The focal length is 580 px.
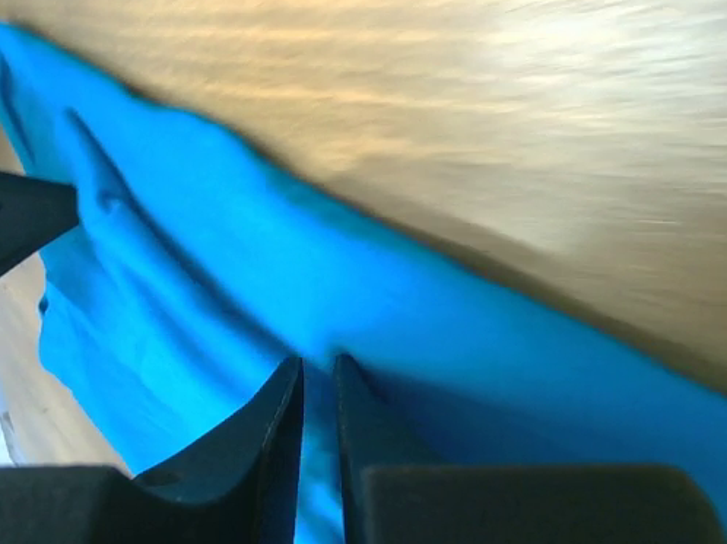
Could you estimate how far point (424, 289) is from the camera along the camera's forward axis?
11.8 cm

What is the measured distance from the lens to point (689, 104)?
0.082 meters

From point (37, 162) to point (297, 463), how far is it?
22.7 centimetres

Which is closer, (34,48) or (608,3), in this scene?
(608,3)

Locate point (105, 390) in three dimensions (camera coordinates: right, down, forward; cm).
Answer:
(-12.4, 5.7, 27.0)

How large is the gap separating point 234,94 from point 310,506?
0.116 meters

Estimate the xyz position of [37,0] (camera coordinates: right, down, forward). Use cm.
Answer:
(-14.0, -11.7, 24.3)

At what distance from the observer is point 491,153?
107 mm

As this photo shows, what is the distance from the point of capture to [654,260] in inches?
3.58

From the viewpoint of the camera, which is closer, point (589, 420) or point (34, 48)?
point (589, 420)

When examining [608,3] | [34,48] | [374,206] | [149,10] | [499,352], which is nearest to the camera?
[608,3]

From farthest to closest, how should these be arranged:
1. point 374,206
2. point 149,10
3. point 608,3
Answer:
point 149,10, point 374,206, point 608,3

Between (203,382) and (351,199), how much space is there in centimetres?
8.8

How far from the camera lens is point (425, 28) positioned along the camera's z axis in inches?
4.32

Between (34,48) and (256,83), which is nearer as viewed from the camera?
(256,83)

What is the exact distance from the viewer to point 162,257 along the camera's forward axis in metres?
0.191

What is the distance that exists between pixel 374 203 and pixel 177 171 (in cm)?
7.7

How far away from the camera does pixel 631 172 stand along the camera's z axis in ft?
0.296

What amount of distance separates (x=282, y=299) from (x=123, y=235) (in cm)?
8.2

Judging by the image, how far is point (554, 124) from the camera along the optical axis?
3.81 inches

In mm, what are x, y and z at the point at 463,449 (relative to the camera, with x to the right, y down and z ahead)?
(21, 37, 120)

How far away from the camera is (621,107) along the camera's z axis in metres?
0.089
